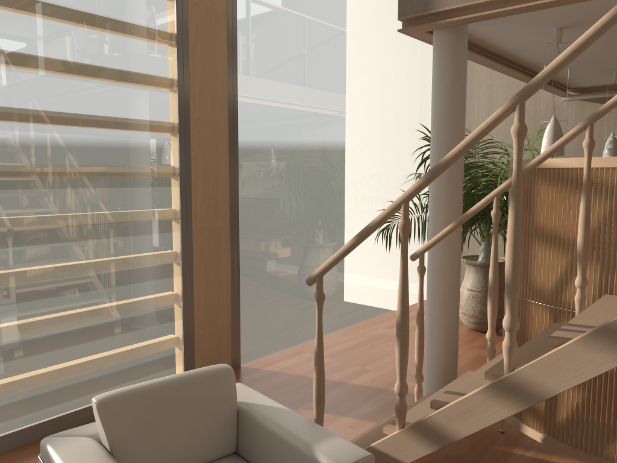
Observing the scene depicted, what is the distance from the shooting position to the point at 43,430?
3.16 metres

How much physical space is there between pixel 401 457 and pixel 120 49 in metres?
2.86

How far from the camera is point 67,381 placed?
3258 millimetres

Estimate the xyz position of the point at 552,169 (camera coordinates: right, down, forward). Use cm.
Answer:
(127, -33, 279)

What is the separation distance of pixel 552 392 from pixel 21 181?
281cm

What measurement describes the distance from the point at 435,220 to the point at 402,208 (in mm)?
1269

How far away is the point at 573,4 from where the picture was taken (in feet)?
9.53

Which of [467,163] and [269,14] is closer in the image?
[269,14]

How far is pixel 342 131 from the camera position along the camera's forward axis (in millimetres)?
5218

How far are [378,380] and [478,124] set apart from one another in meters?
3.71

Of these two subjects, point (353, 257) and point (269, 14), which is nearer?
point (269, 14)

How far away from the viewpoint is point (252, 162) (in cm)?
433

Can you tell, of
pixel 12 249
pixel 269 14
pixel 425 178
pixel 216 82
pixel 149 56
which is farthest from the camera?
pixel 269 14

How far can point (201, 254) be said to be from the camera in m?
3.97

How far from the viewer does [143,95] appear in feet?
11.5

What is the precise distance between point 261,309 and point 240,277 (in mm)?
385

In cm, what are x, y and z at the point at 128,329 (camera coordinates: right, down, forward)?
(-120, 65, 355)

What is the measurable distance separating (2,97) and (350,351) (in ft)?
10.7

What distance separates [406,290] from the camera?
6.77 feet

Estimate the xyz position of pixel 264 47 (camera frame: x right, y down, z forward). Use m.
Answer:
(-0.36, -1.49, 4.35)

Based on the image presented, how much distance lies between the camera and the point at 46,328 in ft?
10.3

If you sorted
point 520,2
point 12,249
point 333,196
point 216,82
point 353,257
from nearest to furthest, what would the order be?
point 520,2
point 12,249
point 216,82
point 333,196
point 353,257
